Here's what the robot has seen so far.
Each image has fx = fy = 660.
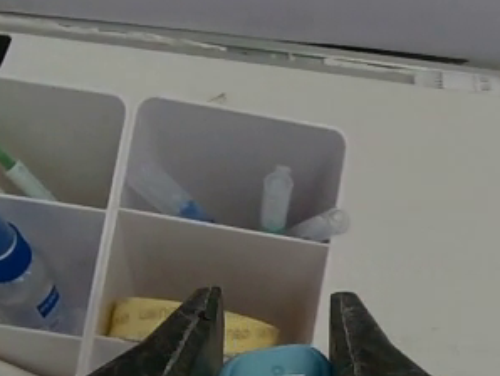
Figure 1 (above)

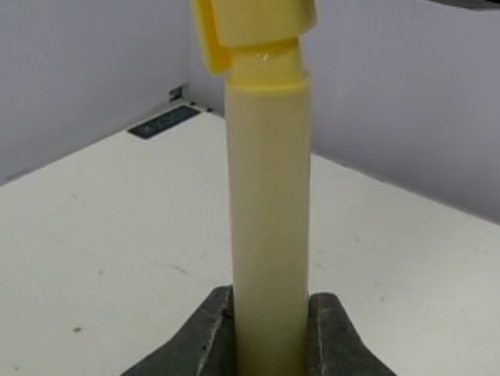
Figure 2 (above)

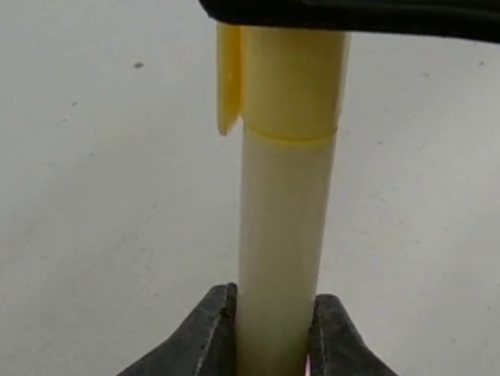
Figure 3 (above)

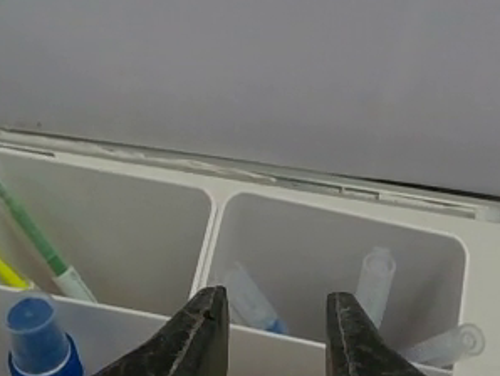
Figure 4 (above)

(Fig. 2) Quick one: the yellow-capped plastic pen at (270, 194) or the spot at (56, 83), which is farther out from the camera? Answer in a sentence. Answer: Comparing how far the spot at (56, 83) and the yellow-capped plastic pen at (270, 194) are from the camera, the farther is the spot at (56, 83).
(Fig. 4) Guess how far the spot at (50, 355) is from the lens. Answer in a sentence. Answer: The camera sees the spot at (50, 355) at a depth of 21.5 centimeters.
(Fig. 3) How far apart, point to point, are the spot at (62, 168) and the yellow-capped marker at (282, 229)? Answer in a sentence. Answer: Measured point to point, the spot at (62, 168) and the yellow-capped marker at (282, 229) are 34.5 centimeters apart.
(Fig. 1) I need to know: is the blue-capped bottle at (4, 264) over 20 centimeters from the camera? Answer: Yes
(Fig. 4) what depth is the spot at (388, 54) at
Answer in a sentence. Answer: Looking through the camera, the spot at (388, 54) is about 43.9 centimeters away.
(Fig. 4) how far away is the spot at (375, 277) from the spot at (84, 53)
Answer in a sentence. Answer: Measured in 3D, the distance from the spot at (84, 53) to the spot at (375, 277) is 31.0 centimeters.
